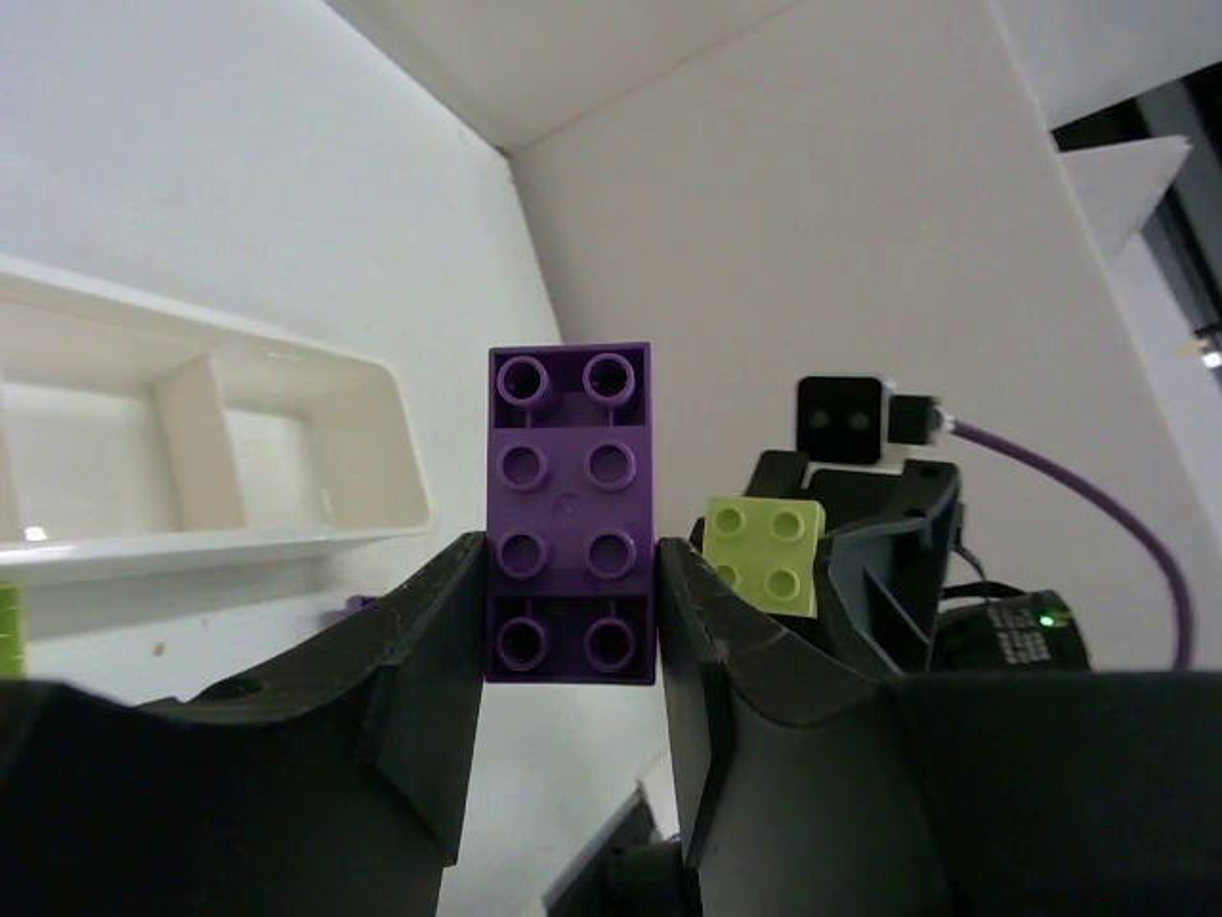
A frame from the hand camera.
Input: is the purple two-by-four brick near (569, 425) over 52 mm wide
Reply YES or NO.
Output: NO
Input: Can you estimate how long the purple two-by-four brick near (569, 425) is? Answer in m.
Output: About 0.06 m.
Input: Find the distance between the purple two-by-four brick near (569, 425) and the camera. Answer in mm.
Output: I'd say 148 mm.
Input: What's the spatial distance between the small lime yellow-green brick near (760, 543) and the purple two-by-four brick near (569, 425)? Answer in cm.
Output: Best guess: 9 cm.
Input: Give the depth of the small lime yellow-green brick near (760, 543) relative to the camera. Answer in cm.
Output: About 21 cm from the camera.
